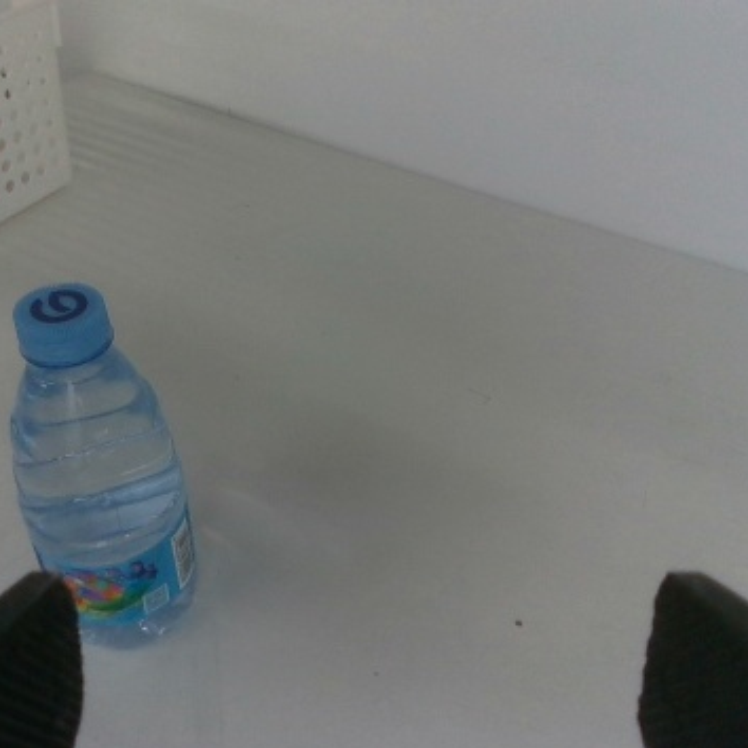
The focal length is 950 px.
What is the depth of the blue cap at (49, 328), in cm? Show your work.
Real span ≈ 3.0 cm
Edges: (16, 339), (105, 312)
Span in pixels = √((105 - 16)² + (339 - 312)²) = 93 px
Depth = focal length × real span / span in pixels = 950 × 3.0 / 93 = 30.6 cm
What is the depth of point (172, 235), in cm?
67.8
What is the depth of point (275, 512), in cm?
47.9
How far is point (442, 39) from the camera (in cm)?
68.4
